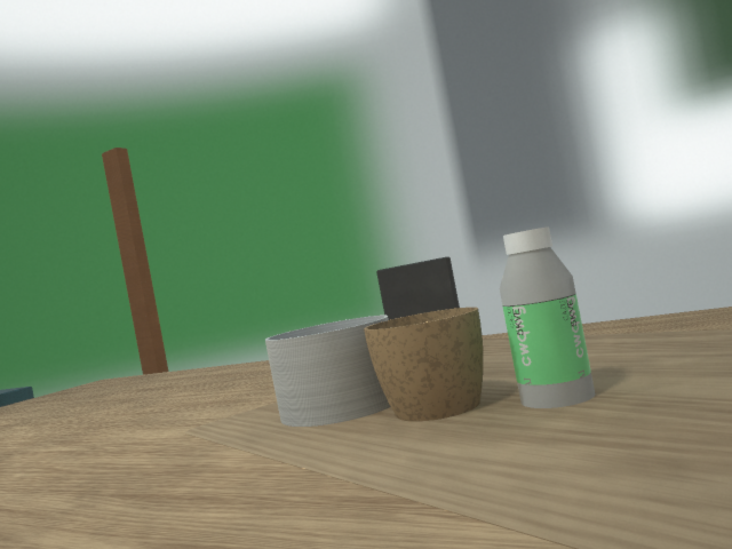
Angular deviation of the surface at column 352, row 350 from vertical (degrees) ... 0
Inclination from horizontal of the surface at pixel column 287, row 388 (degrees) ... 89
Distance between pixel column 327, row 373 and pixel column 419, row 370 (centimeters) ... 8.3
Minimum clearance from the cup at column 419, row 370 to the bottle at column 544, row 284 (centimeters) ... 1.8
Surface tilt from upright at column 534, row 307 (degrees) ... 1
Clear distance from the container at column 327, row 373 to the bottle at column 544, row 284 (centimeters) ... 10.4
